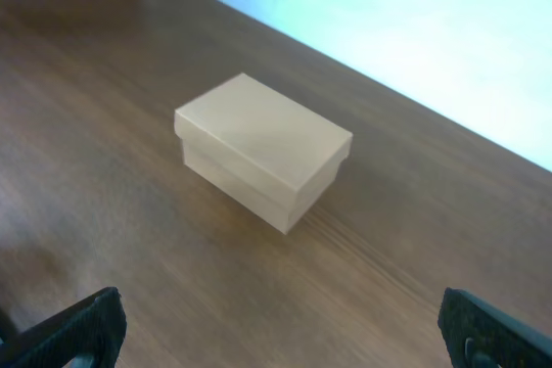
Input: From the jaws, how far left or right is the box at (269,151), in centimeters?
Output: About 2.2 cm left, I think.
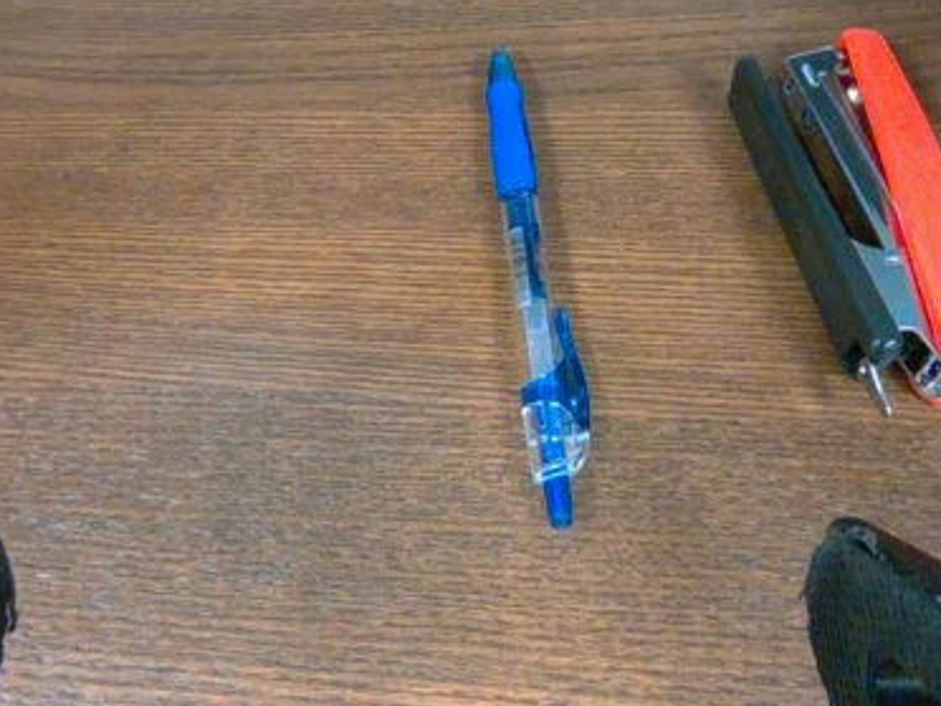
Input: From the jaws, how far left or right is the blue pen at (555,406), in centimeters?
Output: About 3.2 cm right, I think.
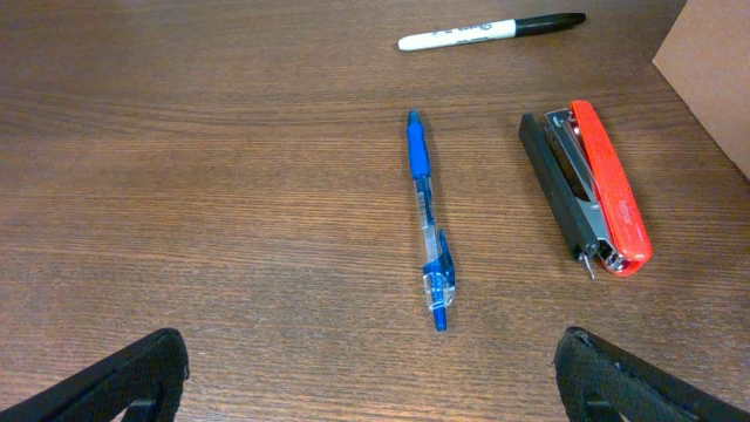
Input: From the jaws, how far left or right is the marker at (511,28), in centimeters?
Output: About 10.0 cm right, I think.
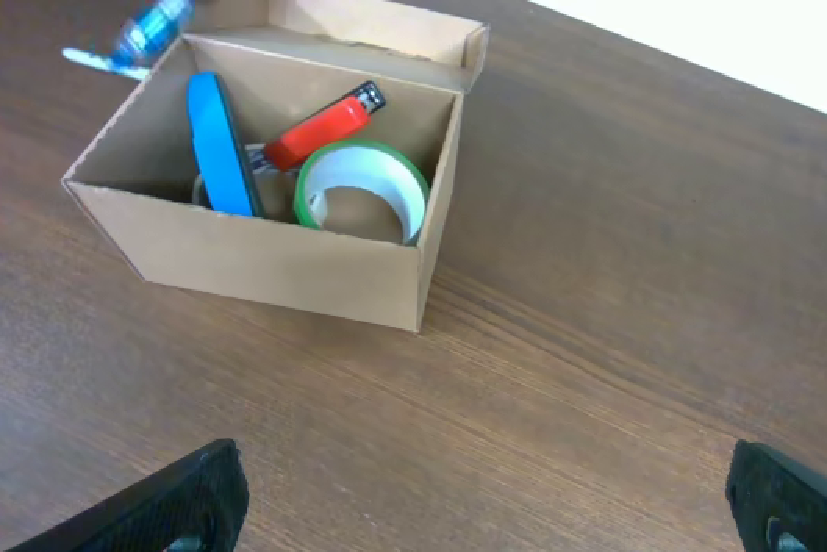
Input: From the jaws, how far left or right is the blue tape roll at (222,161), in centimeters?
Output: About 16.7 cm left, I think.
